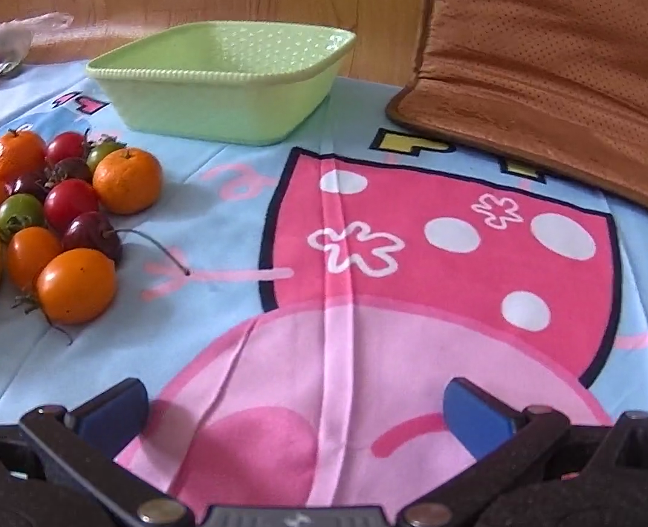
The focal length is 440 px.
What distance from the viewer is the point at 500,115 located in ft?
1.083

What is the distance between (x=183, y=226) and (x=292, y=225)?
54mm

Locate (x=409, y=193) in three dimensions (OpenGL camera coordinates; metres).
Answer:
(0.047, 0.039, -0.245)

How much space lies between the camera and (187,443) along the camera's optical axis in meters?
0.134

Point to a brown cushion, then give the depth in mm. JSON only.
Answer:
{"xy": [590, 26], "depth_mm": 311}

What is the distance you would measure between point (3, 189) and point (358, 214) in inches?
7.76

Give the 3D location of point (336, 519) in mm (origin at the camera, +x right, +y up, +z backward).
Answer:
(2, -34, -53)

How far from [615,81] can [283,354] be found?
39.3cm

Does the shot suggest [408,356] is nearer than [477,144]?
Yes

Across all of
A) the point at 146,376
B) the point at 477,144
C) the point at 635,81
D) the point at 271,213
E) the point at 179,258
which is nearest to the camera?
the point at 146,376

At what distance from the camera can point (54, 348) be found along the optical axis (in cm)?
15.8

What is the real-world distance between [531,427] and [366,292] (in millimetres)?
109

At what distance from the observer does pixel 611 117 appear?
0.344 m

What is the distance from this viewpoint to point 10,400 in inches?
5.45

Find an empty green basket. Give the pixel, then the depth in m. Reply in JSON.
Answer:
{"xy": [215, 81], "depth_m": 0.239}

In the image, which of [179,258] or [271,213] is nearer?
[179,258]

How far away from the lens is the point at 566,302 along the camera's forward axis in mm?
187

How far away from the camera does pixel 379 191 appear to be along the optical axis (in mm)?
246

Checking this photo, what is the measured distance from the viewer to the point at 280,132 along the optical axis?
27.9 centimetres
